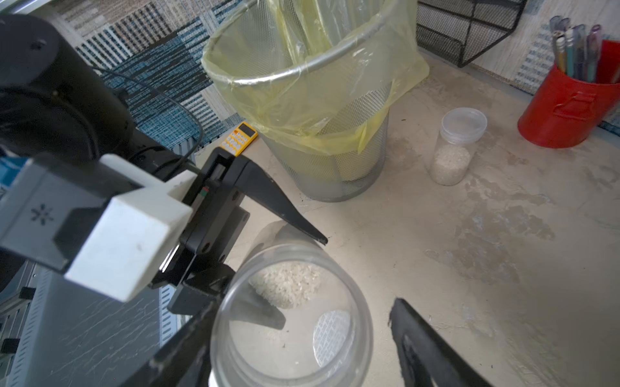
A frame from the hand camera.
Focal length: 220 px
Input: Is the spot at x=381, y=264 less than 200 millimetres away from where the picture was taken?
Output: No.
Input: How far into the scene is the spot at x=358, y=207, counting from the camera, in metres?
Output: 0.427 metres from the camera.
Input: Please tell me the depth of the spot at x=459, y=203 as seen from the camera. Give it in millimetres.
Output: Its depth is about 373 millimetres.
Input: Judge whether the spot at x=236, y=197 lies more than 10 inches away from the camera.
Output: No.
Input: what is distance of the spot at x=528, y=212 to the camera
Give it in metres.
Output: 0.336 metres.
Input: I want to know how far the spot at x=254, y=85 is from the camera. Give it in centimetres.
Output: Estimated at 22.1 centimetres.
